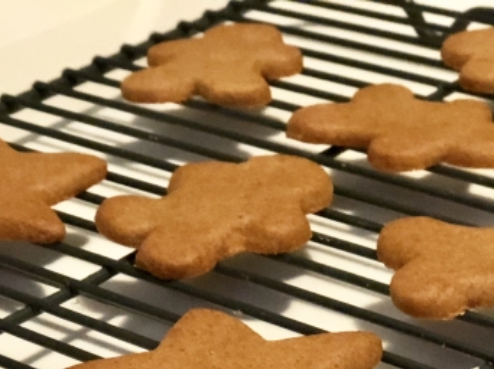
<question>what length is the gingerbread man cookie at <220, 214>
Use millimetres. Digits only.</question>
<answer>61</answer>
